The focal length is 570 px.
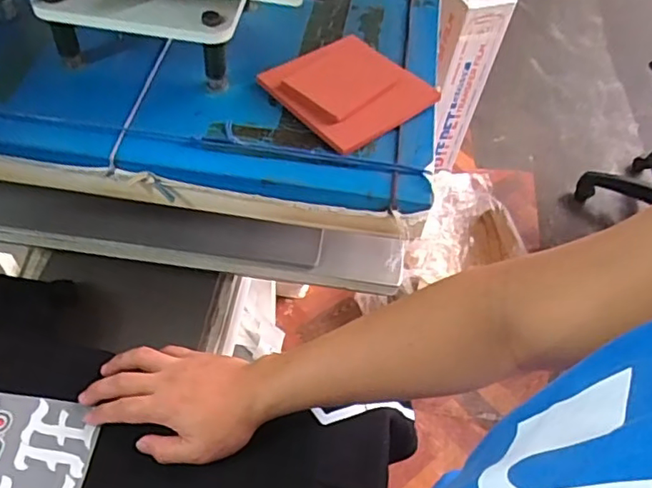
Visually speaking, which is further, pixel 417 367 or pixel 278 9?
pixel 278 9

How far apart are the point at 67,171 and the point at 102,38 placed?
15.3 cm

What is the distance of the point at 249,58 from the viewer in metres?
0.620

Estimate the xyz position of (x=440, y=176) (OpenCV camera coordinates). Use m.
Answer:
(0.341, -0.188, 1.755)

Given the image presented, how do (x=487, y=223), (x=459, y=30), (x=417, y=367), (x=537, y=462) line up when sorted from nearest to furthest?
(x=537, y=462), (x=417, y=367), (x=459, y=30), (x=487, y=223)

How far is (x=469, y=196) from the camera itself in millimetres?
1804

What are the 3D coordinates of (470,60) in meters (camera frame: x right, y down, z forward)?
(0.384, -0.473, 1.628)

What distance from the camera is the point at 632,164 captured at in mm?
2219

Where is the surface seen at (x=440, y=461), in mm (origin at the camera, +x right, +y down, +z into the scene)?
(283, 541, 1341)

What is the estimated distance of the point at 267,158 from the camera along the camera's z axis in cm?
54.9

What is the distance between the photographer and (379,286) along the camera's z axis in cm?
64.4

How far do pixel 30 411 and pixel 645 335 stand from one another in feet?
1.582

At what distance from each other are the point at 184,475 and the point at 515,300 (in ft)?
1.023

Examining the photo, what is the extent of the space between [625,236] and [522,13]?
2.620m

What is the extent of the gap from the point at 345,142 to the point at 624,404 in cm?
38.4

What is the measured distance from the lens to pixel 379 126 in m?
0.587

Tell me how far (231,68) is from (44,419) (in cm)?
39.3

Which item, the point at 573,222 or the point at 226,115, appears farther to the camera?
the point at 573,222

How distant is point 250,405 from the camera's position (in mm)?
460

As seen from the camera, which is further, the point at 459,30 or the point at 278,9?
the point at 459,30

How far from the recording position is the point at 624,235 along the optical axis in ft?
1.063

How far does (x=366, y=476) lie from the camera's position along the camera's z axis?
1.604 ft

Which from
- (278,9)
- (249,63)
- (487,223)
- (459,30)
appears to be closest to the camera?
(278,9)
